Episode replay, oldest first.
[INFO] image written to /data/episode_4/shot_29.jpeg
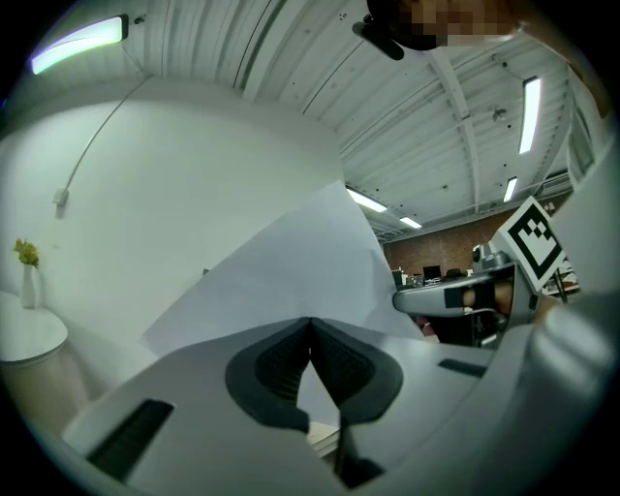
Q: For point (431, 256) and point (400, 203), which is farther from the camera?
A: point (431, 256)
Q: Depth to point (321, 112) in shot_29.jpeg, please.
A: 119 centimeters
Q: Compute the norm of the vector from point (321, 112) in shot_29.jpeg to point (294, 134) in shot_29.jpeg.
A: 52 centimeters
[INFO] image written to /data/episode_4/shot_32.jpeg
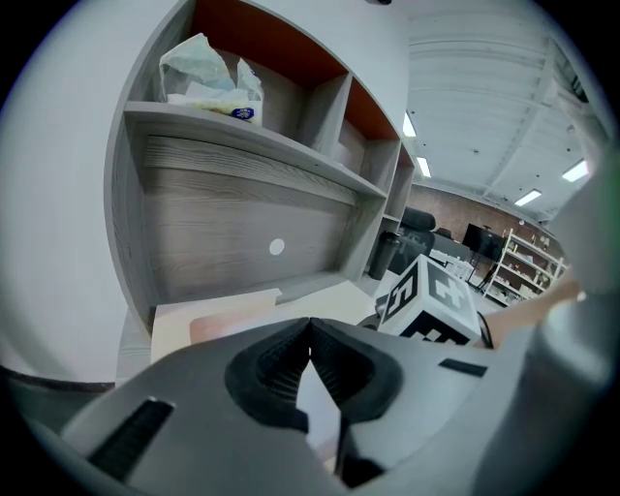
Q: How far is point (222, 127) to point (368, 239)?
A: 52 centimeters
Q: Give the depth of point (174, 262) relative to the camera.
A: 24 centimeters
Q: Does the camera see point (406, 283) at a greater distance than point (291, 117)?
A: no
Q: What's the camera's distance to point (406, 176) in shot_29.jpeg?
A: 214 centimeters
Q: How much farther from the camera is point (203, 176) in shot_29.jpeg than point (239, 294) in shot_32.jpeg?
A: 27 centimeters
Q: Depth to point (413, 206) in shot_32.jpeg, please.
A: 436 centimeters
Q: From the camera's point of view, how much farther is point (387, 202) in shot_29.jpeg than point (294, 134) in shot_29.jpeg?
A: 202 centimeters
